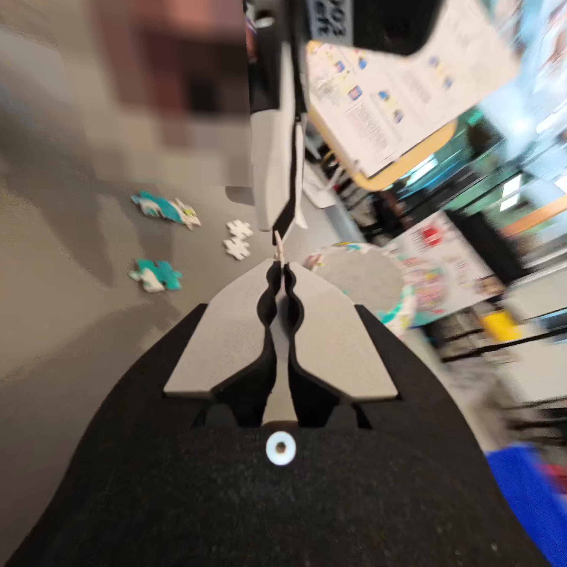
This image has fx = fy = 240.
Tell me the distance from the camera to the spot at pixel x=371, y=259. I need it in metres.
0.229 meters
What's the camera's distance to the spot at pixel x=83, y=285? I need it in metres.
0.160 meters
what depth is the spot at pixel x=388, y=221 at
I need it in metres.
2.470 meters
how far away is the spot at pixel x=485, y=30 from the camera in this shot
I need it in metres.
0.520 meters
